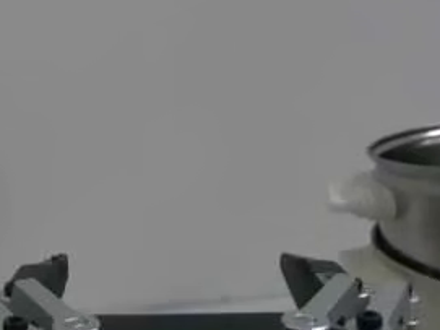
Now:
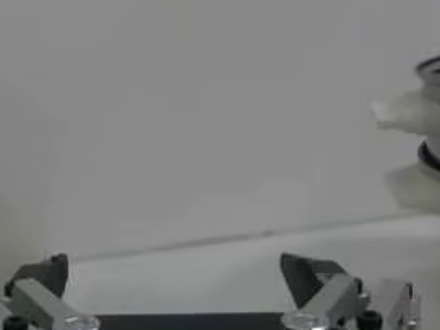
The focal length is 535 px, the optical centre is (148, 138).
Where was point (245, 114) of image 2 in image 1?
[204, 178]
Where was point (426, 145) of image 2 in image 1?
[378, 228]
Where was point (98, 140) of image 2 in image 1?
[53, 198]
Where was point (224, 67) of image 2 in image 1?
[184, 129]
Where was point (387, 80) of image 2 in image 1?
[345, 149]
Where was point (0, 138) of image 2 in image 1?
out of view
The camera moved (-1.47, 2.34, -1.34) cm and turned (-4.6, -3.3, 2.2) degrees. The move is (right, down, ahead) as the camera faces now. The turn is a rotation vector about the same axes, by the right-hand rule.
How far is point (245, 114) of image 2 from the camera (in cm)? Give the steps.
In image 1: (204, 178)
Lens distortion: small
Without the rotation = (204, 178) rotated by (4.6, 3.3, -2.2) degrees = (236, 132)
Disparity in y = 132 - 114 = 18 px
Pixels from centre = 132 - 138 = -6 px
Depth = (focal length · move down - pixels from centre · move ahead) / disparity = (535 · 2.34 - (-6) · (-1.34)) / 18 = (1251.9 - 8.04) / 18 = 1243.86 / 18 = 69.1 cm
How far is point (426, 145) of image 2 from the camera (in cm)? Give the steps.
In image 1: (378, 228)
Lens distortion: small
Without the rotation = (378, 228) rotated by (4.6, 3.3, -2.2) degrees = (416, 177)
Disparity in y = 177 - 145 = 32 px
Pixels from centre = 177 - 138 = 39 px
Depth = (focal length · move down - pixels from centre · move ahead) / disparity = (535 · 2.34 - 39 · (-1.34)) / 32 = (1251.9 - (-52.26)) / 32 = 1304.16 / 32 = 40.8 cm
